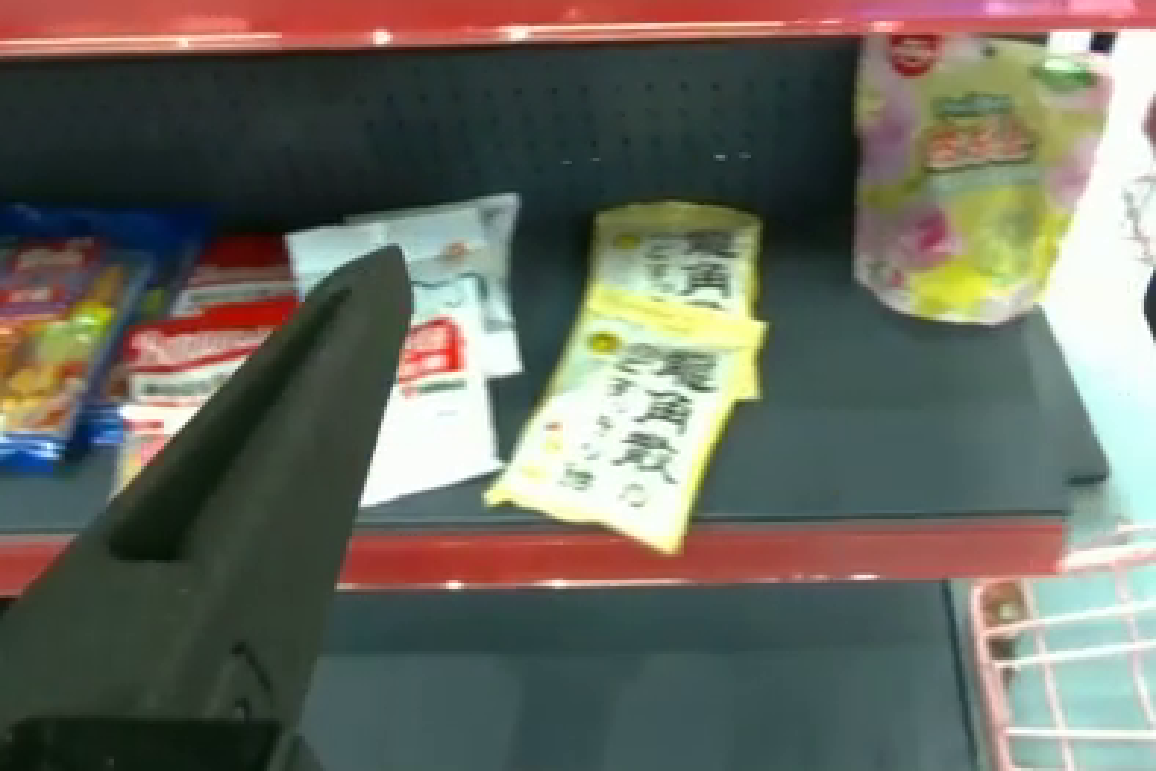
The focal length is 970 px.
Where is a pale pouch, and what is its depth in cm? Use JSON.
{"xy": [975, 168], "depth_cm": 66.8}
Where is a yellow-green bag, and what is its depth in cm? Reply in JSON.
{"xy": [644, 373], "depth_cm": 67.5}
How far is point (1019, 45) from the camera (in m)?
0.65
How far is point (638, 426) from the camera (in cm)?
64.3
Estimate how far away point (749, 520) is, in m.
0.63
